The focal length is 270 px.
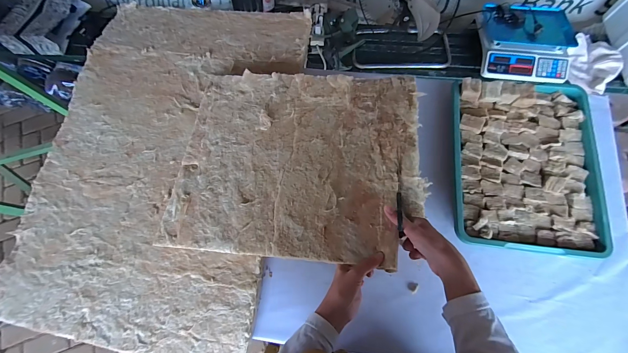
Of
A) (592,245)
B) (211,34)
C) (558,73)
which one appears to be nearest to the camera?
(592,245)

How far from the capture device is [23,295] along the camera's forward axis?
51.5 cm

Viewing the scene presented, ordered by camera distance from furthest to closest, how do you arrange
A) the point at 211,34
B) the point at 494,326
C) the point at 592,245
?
1. the point at 211,34
2. the point at 592,245
3. the point at 494,326

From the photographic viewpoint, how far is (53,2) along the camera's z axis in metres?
1.29

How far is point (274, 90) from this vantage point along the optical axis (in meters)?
0.59

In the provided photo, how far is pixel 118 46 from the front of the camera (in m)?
0.69

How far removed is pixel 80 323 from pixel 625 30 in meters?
1.96

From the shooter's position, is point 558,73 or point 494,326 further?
point 558,73

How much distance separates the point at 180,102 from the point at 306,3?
1.00m

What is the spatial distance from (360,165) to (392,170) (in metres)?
0.06

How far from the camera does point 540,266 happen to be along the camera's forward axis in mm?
506

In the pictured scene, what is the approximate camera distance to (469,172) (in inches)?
20.87

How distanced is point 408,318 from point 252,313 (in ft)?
0.93

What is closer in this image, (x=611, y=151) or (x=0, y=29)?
(x=611, y=151)

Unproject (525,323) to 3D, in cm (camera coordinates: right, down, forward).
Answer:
(37.8, 26.3, 48.2)

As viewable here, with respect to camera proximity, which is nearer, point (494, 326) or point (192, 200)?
point (494, 326)

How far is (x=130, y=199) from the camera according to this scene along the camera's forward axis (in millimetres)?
565

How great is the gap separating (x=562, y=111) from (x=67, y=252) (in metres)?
1.04

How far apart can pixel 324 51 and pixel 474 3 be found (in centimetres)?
76.1

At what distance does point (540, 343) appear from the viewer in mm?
472

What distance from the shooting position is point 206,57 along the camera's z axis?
66.5 centimetres

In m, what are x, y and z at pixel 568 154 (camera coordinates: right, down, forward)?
(0.491, -0.042, 0.522)

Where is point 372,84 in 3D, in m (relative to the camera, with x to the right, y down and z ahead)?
(0.124, -0.195, 0.574)
